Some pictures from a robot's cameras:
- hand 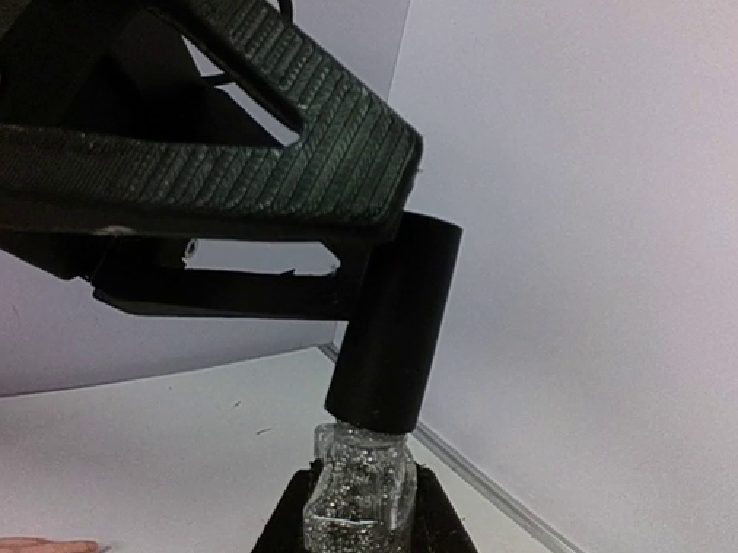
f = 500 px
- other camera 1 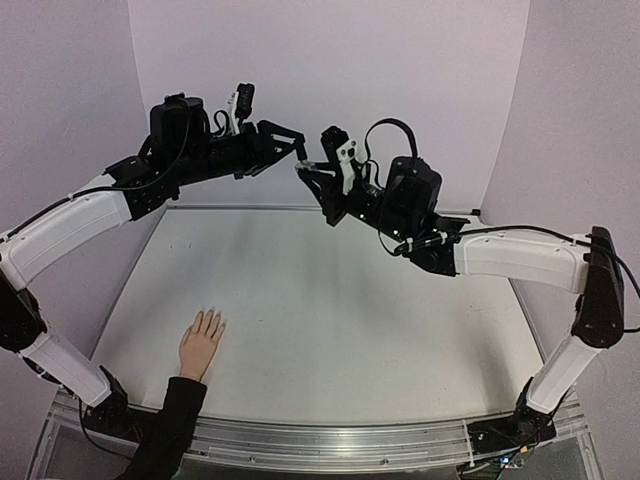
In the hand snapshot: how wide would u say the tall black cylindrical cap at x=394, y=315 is About 0.5 in.
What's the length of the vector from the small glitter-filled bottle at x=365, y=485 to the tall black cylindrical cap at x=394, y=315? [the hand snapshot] About 1.1 in.
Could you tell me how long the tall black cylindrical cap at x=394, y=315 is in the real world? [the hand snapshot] About 1.4 in.
